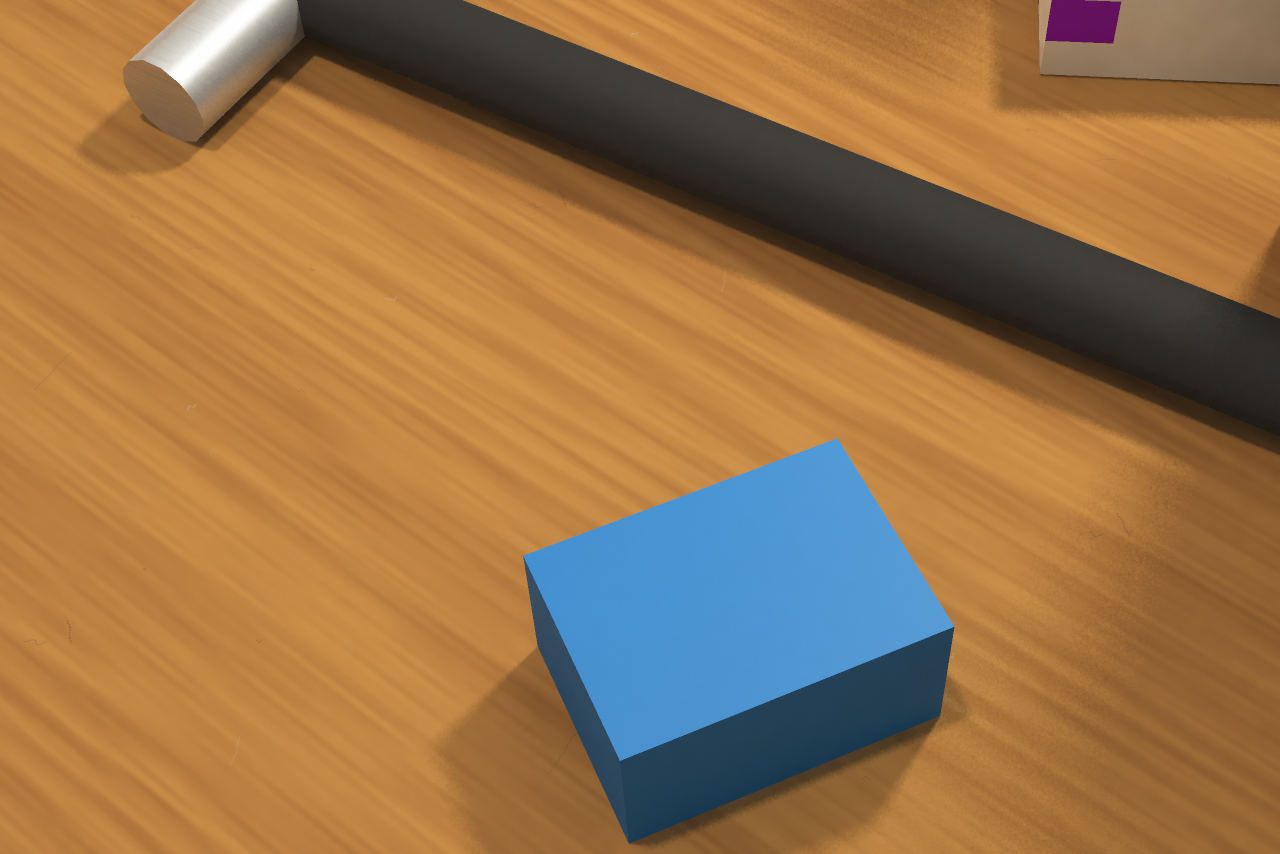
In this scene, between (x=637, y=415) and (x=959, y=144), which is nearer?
(x=637, y=415)

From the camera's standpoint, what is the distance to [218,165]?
52.3cm

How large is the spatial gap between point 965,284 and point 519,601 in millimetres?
130

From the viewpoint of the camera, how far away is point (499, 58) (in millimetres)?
509

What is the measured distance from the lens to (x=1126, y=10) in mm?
509

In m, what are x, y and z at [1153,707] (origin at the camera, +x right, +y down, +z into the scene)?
(0.108, 0.059, 0.412)

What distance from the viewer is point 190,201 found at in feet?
1.690

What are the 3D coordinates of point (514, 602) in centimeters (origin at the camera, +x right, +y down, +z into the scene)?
(-2.8, 3.9, 43.5)

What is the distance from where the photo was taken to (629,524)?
403mm

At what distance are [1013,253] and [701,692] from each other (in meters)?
0.143

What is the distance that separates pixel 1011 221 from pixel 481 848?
191 millimetres

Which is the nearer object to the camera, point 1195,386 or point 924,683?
point 924,683

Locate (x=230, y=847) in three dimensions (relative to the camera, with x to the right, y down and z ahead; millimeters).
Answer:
(-84, 86, 402)

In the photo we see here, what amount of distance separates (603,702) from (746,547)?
1.78 inches

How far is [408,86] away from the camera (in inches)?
21.20

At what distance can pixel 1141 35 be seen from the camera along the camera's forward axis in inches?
20.29

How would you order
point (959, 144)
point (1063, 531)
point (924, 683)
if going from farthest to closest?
point (959, 144) > point (1063, 531) > point (924, 683)

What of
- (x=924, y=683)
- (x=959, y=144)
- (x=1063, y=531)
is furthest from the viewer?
(x=959, y=144)

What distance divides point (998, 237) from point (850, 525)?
0.097 meters

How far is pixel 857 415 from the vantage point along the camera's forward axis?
463 millimetres

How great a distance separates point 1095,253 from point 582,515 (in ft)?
0.439

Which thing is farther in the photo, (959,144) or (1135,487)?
(959,144)

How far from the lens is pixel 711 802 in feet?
1.312
